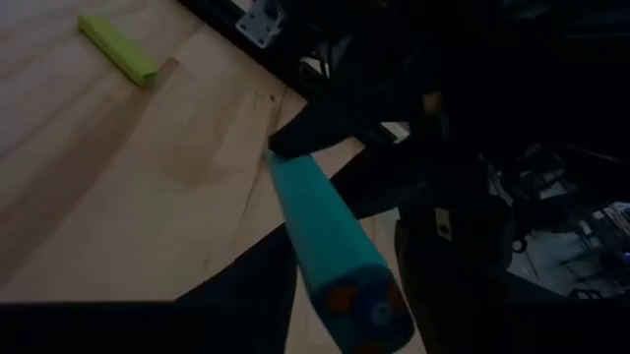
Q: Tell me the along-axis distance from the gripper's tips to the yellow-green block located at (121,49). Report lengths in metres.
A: 0.222 m.
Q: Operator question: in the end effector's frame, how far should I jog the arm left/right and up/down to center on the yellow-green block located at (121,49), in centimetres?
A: Left by 19.4 cm, up by 6.9 cm.
